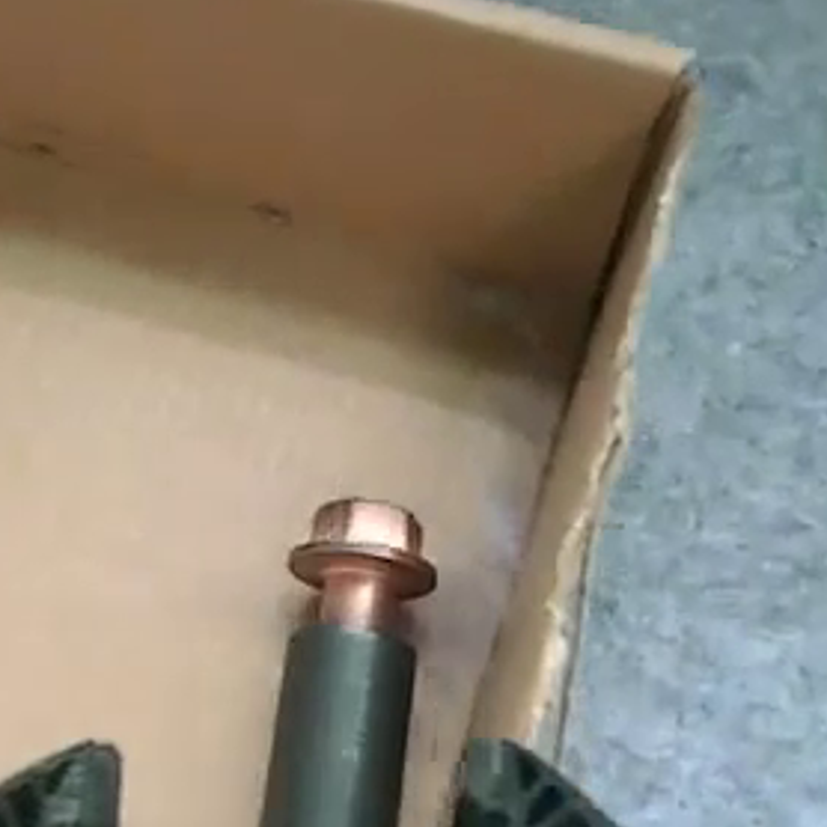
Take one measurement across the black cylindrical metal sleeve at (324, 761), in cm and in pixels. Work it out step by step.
Real span: about 1.7 cm
Edges: (273, 754), (400, 773)
Span in the image = sqrt((400 - 273)^2 + (773 - 754)^2) = 128 px
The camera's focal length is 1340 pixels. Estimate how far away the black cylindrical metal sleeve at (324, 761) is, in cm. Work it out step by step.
Distance from the camera = focal length * real span / span in the image = 1340 * 1.7 / 128 = 17.8 cm
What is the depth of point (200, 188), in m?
0.225
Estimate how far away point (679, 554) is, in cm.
19.7
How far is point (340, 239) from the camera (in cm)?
22.0
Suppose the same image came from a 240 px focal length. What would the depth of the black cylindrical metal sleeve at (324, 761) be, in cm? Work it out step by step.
Distance from the camera = focal length * real span / span in the image = 240 * 1.7 / 128 = 3.2 cm
